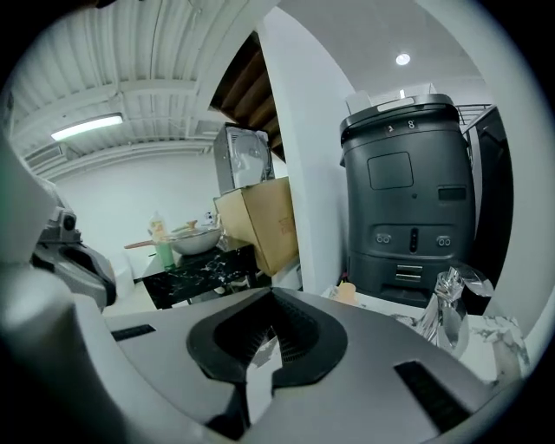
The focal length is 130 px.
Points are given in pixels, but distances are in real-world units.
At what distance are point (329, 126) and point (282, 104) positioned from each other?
1.348 feet

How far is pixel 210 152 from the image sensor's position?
272.0cm

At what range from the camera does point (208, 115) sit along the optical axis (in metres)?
1.641

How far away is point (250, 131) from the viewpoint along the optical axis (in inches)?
53.32

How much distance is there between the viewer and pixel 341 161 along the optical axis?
0.602 metres

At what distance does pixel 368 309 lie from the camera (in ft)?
0.713

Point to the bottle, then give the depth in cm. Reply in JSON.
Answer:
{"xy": [346, 290], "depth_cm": 20.7}

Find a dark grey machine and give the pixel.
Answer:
(403, 192)

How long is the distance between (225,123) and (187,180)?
1900mm

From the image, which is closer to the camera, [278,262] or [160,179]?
[278,262]

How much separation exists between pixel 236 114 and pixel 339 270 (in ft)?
8.289

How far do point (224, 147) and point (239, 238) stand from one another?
3.680 feet

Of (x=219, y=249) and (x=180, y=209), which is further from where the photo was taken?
(x=180, y=209)

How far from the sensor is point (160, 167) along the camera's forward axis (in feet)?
6.845

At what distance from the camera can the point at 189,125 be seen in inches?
66.31

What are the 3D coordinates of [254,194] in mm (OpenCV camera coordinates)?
(-96, -126, 570)

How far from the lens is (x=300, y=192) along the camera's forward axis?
0.610 metres

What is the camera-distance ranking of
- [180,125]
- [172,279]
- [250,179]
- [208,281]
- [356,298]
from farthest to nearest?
[180,125] → [250,179] → [208,281] → [172,279] → [356,298]

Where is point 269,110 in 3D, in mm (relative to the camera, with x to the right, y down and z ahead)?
(-99, -1628, 1557)
